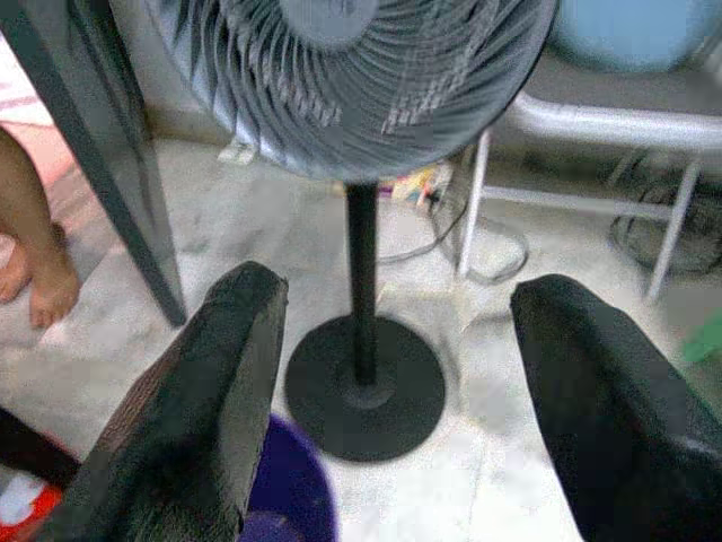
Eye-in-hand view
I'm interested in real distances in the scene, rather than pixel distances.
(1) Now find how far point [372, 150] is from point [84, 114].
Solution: Somewhere around 45.4 centimeters.
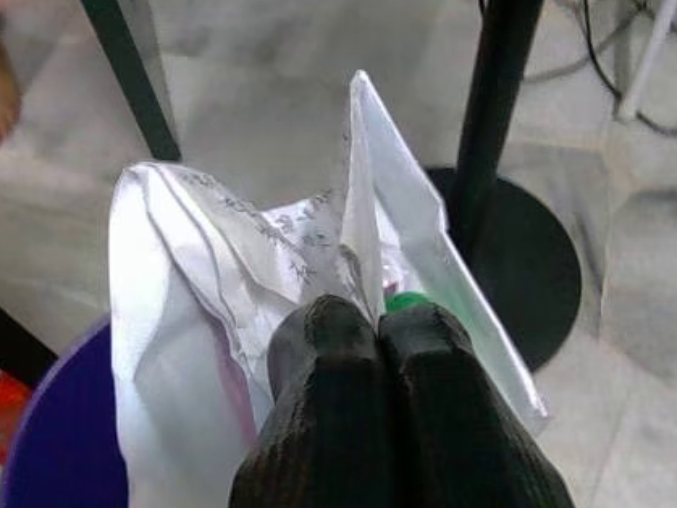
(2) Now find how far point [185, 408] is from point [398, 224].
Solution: Somewhere around 5.6 centimeters.
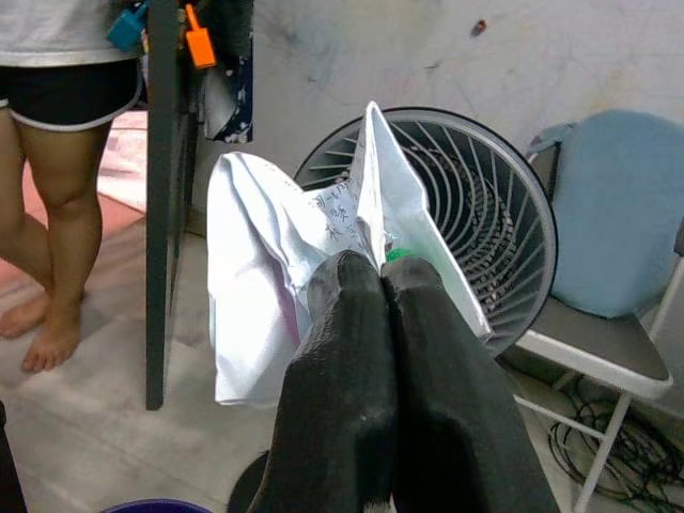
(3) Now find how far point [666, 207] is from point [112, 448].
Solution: Somewhere around 122.5 centimeters.
